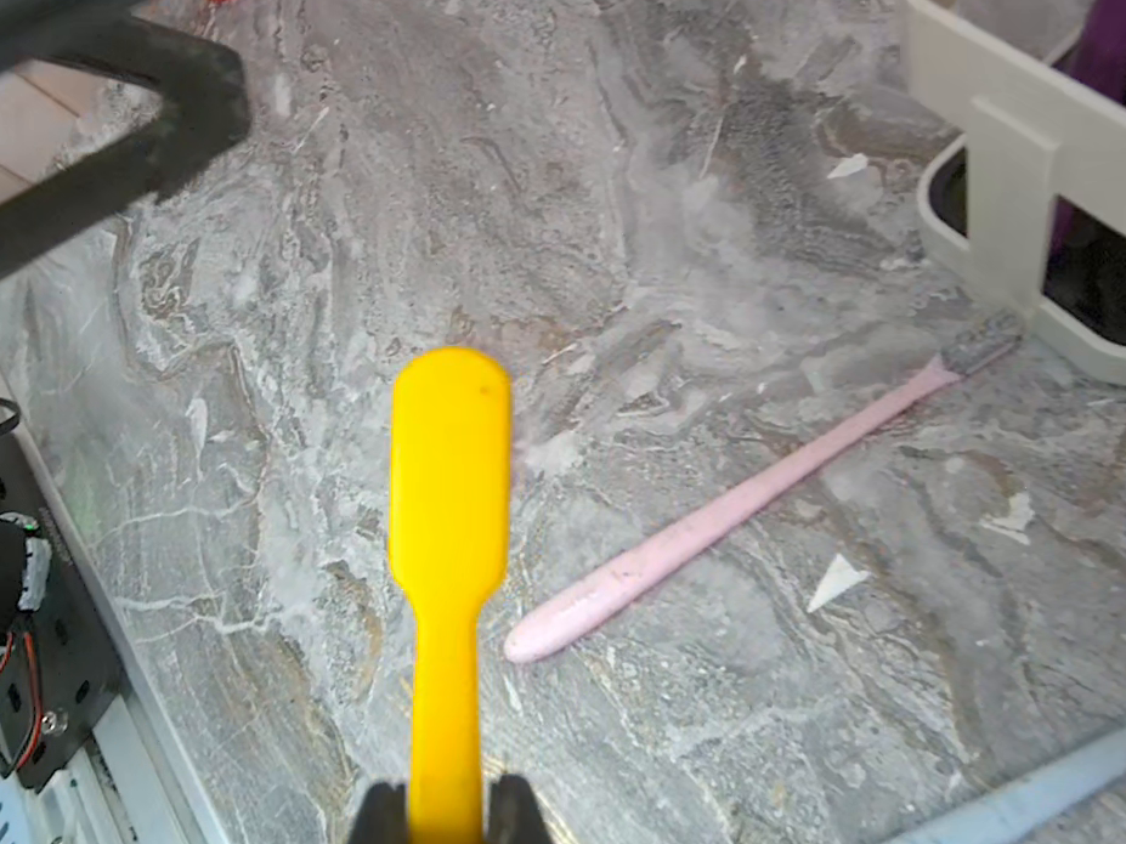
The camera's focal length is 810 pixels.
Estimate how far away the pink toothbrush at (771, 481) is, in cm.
25.1
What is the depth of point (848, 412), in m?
0.262
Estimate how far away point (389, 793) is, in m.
0.081
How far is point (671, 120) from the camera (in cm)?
33.3
